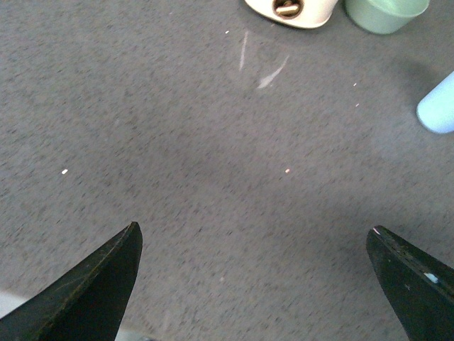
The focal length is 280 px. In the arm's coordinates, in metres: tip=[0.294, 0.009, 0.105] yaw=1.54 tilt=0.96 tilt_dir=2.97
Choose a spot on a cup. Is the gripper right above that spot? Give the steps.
Cup: at (380, 17)
Spot straight below the gripper: (192, 275)
Error right in the picture ≈ 0.232 m
Error up in the picture ≈ 0.345 m
Picture right, in the arm's axes = (cos(yaw), sin(yaw)) = (cos(1.54), sin(1.54)) = (0.031, 1.000)
Picture up, in the arm's axes = (-sin(yaw), cos(yaw)) = (-1.000, 0.031)
Move = error right · picture right + error up · picture up = 0.232 · (0.031, 1.000) + 0.345 · (-1.000, 0.031) = (-0.338, 0.243) m
Goal = tip + move = (0.294, 0.009) + (-0.338, 0.243) = (-0.044, 0.252) m
Length of the move = √((-0.338)² + 0.243²) = 0.416 m
Lined up (within 0.02 m)? 0.416 ≥ 0.02, so no
